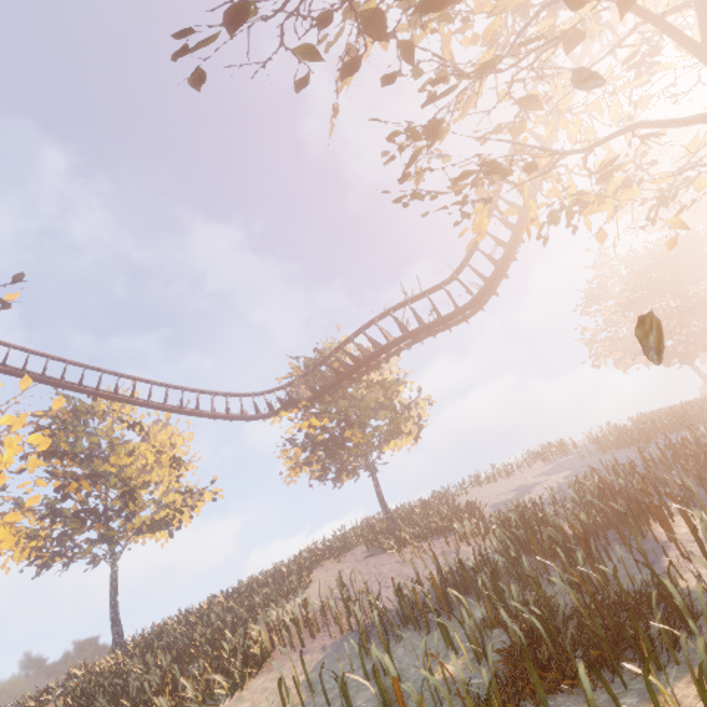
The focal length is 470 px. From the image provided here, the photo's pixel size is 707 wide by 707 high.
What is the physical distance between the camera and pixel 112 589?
25.9 meters

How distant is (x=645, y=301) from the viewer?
3278 cm

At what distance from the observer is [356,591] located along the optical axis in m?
18.5

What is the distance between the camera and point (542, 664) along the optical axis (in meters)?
6.49

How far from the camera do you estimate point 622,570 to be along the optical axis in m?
9.39

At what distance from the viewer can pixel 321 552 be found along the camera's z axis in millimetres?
28929

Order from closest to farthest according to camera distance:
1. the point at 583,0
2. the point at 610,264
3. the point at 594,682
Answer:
the point at 583,0
the point at 594,682
the point at 610,264

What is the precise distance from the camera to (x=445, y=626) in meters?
9.16

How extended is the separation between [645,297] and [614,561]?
2821 cm

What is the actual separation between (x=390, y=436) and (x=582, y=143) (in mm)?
18376

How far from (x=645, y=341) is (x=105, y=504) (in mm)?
27402

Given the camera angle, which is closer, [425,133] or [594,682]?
[594,682]

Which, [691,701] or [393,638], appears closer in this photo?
[691,701]

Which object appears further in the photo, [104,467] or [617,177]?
[104,467]

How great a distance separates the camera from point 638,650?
18.2 ft

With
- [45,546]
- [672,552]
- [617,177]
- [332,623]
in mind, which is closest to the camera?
[617,177]

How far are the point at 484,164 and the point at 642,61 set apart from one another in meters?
4.09

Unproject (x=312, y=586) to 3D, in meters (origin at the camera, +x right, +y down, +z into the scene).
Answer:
(-1.81, 10.84, 23.15)

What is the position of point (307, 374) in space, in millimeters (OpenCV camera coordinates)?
(-2398, 1037, 26434)

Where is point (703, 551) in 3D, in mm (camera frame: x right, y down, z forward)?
(5296, 2958, 6983)

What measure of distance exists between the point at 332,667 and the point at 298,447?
15442 mm

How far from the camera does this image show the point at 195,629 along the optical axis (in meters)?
21.6

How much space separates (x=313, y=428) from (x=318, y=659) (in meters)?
13.2
